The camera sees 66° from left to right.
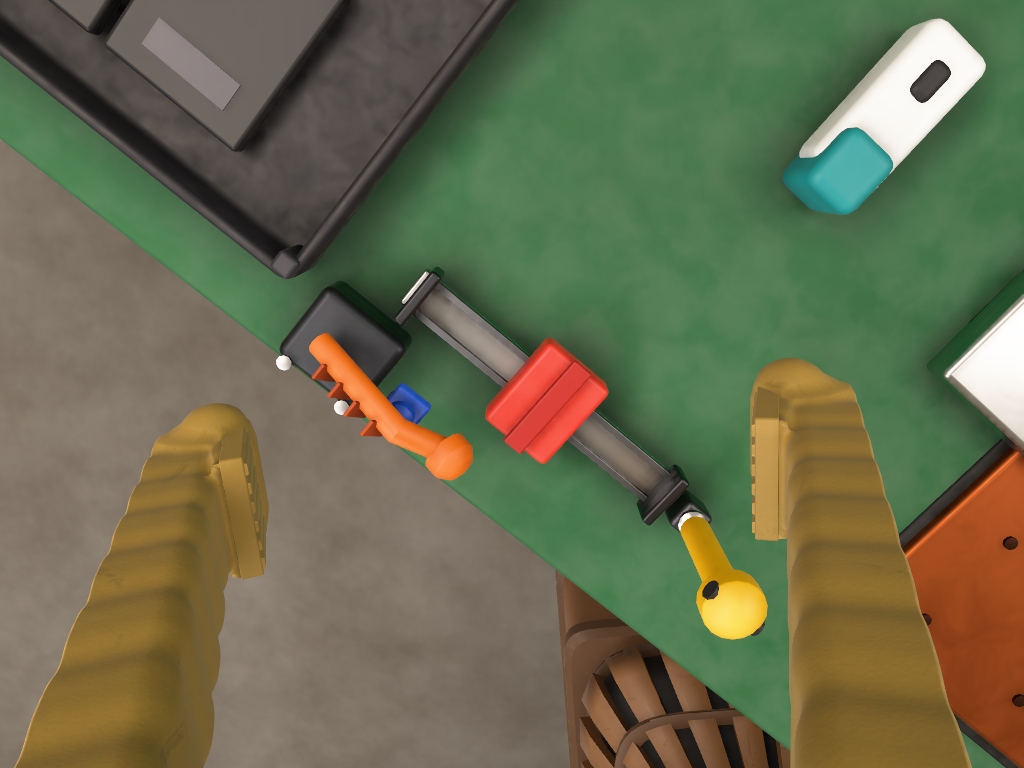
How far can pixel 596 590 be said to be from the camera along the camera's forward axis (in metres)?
0.718

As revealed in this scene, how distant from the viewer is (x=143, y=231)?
63.6 centimetres

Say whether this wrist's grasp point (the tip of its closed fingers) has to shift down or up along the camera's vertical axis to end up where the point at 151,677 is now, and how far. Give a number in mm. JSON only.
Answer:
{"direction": "down", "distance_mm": 23}

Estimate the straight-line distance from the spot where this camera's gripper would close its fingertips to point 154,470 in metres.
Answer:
0.095

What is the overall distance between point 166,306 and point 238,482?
1.404 meters

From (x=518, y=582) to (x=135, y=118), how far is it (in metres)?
1.212

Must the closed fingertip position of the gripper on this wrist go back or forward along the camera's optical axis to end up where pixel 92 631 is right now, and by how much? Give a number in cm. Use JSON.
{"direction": "back", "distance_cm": 11.0}

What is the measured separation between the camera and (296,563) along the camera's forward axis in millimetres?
1600

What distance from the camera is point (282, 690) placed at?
1680 mm

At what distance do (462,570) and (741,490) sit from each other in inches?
39.43

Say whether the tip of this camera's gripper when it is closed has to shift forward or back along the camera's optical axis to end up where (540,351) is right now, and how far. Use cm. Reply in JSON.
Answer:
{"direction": "forward", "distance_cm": 37.9}

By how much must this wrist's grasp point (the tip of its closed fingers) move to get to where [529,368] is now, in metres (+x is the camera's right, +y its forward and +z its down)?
(0.016, 0.379, -0.030)

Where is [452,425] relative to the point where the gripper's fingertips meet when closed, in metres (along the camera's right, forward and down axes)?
(-0.049, 0.444, 0.018)

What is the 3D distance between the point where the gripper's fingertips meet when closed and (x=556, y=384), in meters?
0.376

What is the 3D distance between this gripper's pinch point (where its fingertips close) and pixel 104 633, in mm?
128

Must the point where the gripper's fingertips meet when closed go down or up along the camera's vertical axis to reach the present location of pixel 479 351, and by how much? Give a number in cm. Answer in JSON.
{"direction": "up", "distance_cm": 4.5}

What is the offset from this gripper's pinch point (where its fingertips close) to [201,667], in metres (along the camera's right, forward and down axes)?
(-0.050, -0.101, 0.030)

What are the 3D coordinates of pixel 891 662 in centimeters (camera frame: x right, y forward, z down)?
(4.8, 10.0, 3.5)

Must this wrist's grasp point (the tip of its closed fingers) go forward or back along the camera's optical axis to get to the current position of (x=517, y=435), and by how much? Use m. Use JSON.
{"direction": "forward", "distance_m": 0.385}

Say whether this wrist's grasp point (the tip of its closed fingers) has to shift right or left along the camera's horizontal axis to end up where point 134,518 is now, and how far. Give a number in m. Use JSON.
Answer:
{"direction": "left", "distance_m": 0.077}
